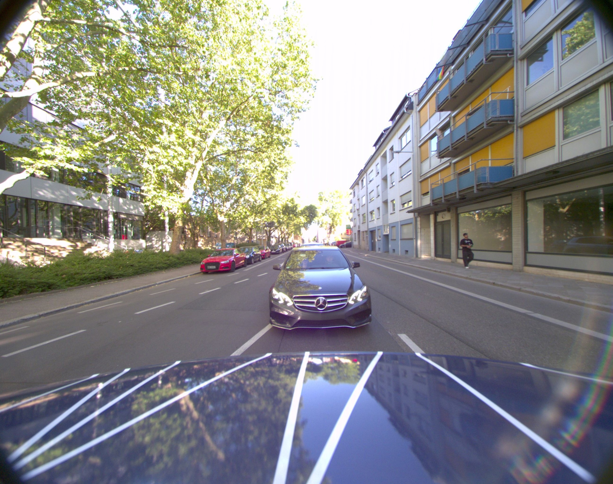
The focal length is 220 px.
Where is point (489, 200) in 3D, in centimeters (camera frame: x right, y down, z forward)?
(877, -214, 1038)

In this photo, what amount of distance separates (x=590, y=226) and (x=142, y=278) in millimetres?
25361

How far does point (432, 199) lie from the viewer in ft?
41.5

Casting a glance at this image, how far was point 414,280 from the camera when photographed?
912 centimetres

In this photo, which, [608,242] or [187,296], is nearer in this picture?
[187,296]

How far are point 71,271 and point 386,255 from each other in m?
22.2

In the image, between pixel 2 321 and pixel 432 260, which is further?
pixel 432 260

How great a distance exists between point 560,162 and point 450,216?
6.11 metres

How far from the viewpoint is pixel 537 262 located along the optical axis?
27.3 feet

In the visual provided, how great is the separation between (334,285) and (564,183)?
9.33 m

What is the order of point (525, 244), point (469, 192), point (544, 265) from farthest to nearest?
point (469, 192) → point (525, 244) → point (544, 265)

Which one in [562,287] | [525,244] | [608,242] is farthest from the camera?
[608,242]

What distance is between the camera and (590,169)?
20.8 ft

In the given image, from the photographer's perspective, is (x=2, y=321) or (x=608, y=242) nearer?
(x=2, y=321)

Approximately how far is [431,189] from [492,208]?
556cm

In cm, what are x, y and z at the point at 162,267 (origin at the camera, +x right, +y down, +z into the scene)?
(-841, 135, 1245)

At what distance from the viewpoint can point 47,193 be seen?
1766cm

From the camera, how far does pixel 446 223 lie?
13981 mm

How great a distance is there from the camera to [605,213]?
14923mm

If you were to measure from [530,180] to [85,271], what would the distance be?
17179 mm

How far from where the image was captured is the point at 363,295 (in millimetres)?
3792

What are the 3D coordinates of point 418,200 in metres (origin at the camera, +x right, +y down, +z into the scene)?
(8.81, -3.47, 17.15)

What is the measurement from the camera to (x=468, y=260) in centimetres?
1063
